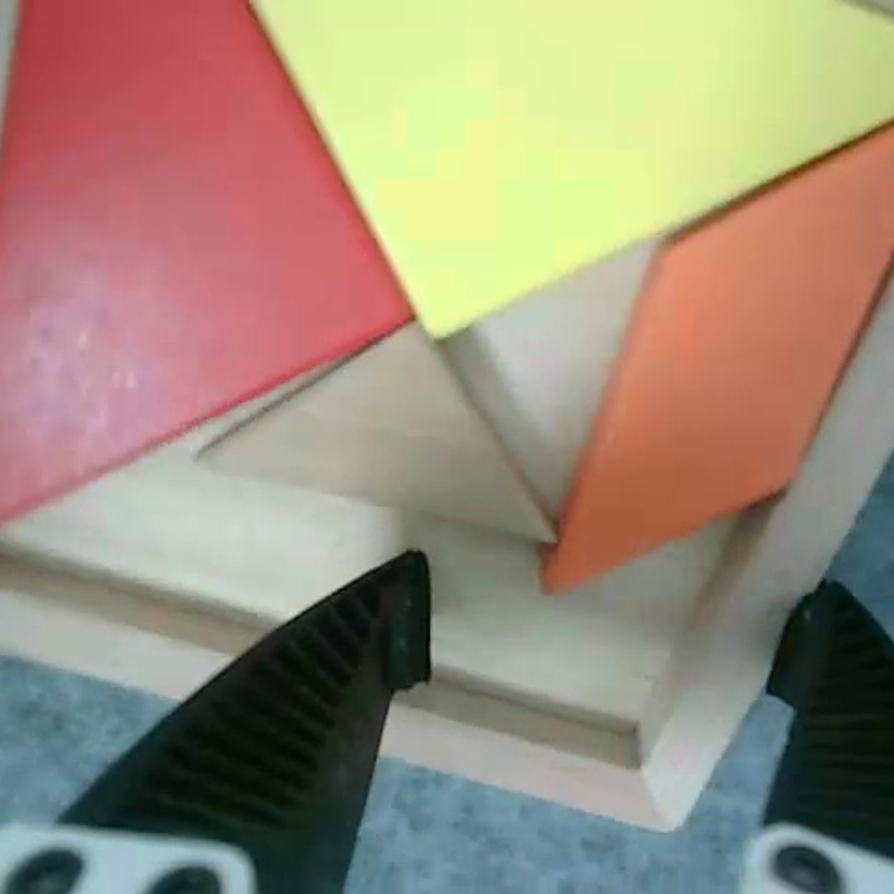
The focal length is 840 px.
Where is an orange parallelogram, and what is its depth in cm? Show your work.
Location: (747, 354)
Edges: (641, 292), (836, 385)
Span in pixels = √((836 − 641)² + (385 − 292)²) = 216 px
Actual span ≈ 2.9 cm
Distance from the camera = focal length × actual span ÷ span in pixels = 840 × 2.9 ÷ 216 = 11.3 cm
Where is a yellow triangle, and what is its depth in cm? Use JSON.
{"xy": [596, 129], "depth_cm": 10.5}
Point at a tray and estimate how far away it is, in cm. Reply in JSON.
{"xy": [762, 632], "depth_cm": 12.6}
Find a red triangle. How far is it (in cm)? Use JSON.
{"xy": [149, 280], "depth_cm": 11.6}
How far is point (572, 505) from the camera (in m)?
0.12
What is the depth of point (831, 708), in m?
0.10
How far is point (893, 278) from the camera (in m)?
0.11
